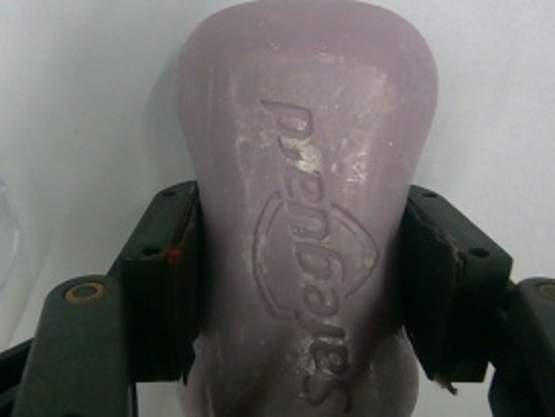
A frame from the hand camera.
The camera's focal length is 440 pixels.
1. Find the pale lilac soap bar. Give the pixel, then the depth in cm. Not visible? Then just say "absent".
(310, 234), 7.2 centimetres
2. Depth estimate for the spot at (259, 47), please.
Maybe 7.4 centimetres.
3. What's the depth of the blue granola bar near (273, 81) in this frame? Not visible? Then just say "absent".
absent
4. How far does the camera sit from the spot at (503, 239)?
Its depth is about 11.6 centimetres.
